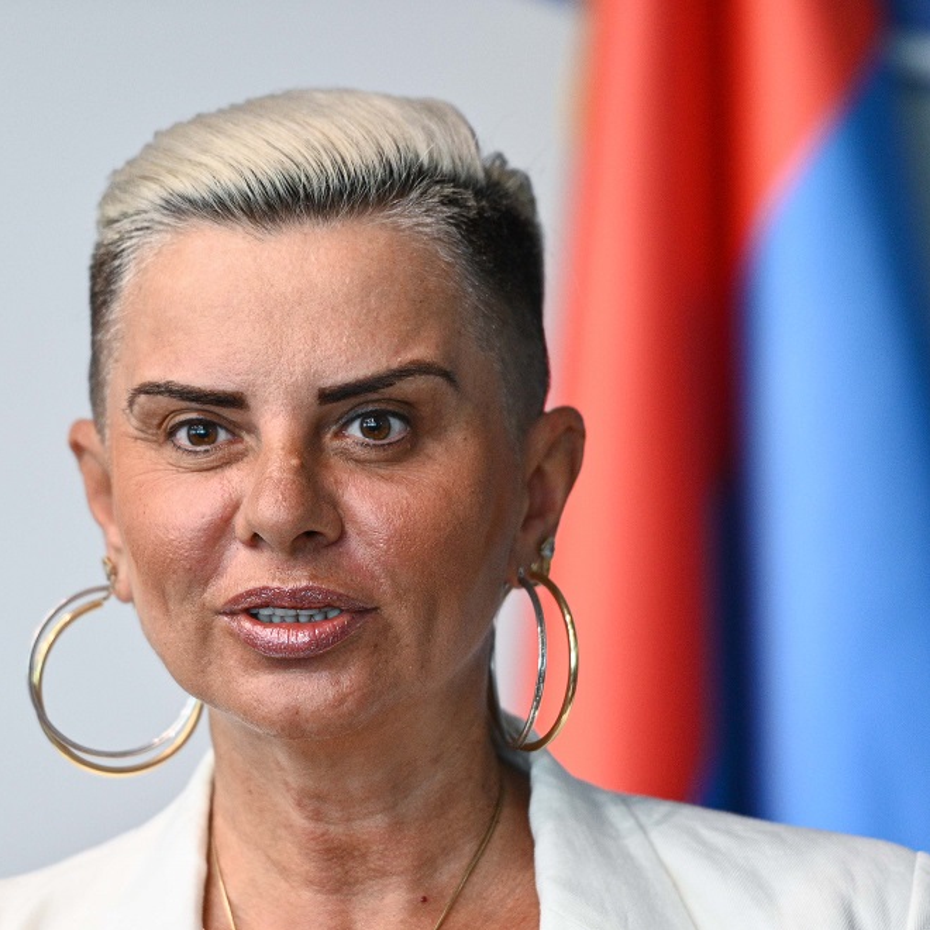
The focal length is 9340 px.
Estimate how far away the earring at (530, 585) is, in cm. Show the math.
Endpoints: (552, 536), (507, 745)
Physical span ~ 7.7 cm
Span in pixels = sqrt((552 - 507)**2 + (745 - 536)**2) = 214 px
Depth = focal length * physical span / span in pixels = 9340 * 7.7 / 214 = 336.1 cm
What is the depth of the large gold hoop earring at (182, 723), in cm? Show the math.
Endpoints: (48, 613), (164, 761)
Physical span ~ 6.8 cm
Span in pixels = sqrt((164 - 48)**2 + (761 - 613)**2) = 188 px
Depth = focal length * physical span / span in pixels = 9340 * 6.8 / 188 = 337.8 cm
